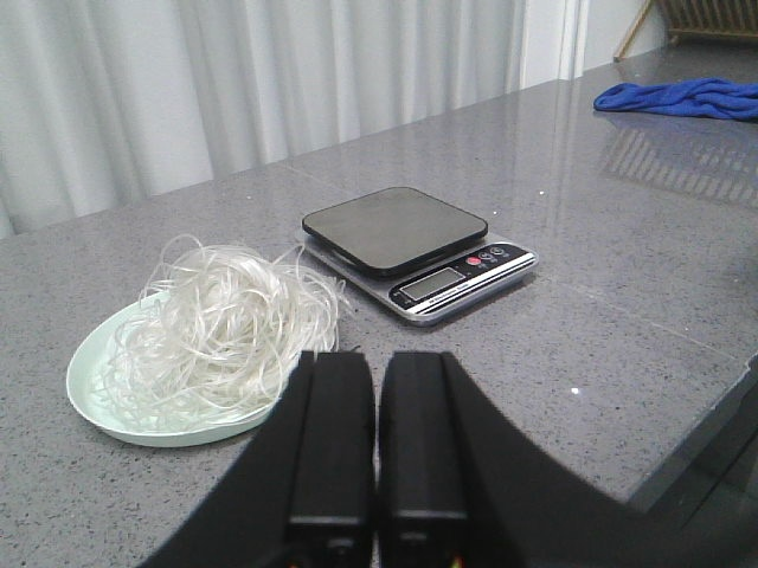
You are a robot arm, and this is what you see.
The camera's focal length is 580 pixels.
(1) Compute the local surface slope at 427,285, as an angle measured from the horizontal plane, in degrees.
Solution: 3 deg
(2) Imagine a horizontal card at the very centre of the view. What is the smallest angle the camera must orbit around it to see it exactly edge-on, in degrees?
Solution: 31 deg
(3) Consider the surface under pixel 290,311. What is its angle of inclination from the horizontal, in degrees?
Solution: 28 deg
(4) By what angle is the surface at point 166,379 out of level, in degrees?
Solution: 66 deg
